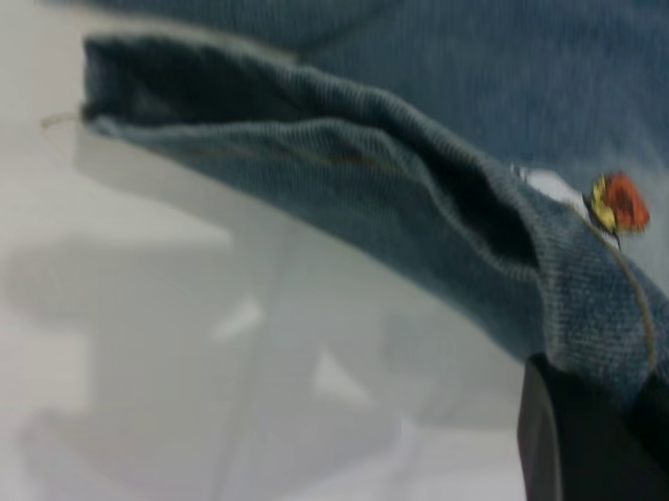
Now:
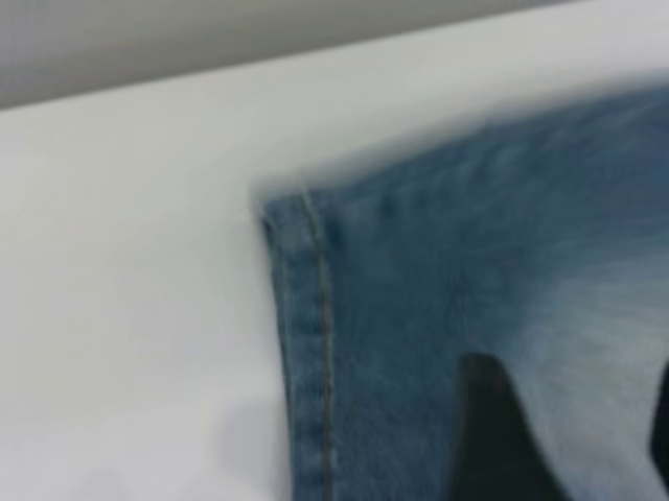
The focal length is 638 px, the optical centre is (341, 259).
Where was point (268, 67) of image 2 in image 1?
out of view
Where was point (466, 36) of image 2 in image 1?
out of view
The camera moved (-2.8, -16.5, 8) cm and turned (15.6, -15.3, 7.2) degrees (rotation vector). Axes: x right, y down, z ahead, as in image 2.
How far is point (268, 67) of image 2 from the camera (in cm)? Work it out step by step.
In image 1: out of view, so can't triangulate
Depth: about 28.1 cm
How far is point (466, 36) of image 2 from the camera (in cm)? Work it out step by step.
In image 1: out of view, so can't triangulate
Depth: about 28.9 cm
